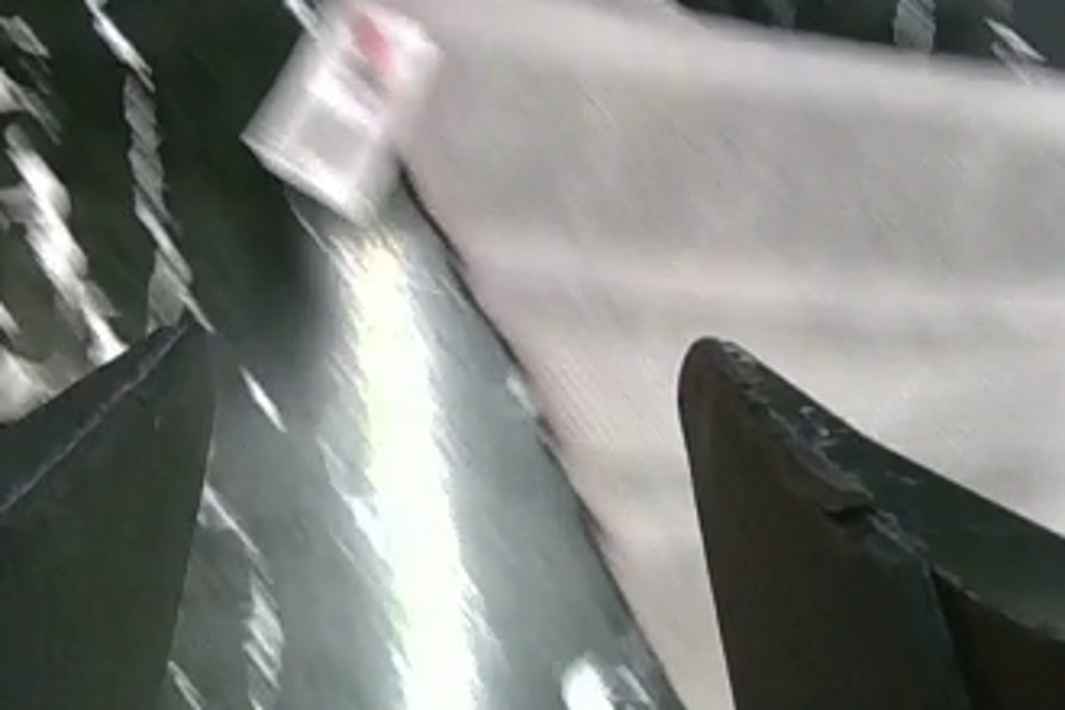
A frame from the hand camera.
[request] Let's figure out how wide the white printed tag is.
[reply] 0.033 m
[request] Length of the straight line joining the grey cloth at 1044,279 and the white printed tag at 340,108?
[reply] 0.205 m
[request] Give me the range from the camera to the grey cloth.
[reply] 0.356 m
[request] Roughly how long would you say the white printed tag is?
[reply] 0.049 m
